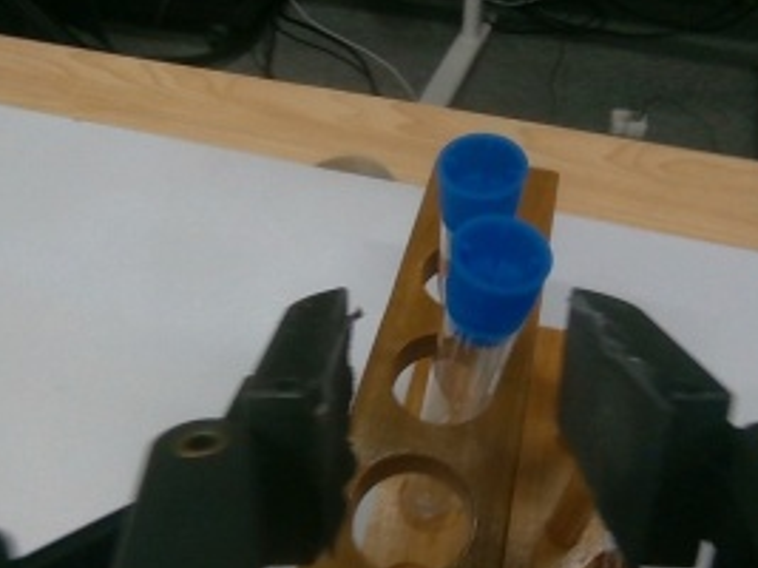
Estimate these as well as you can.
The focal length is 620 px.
Operator: Can you estimate how wide the blue cap seen at [501, 245] actually is?
(a) 1.4 cm (b) 2.4 cm
Robot: a
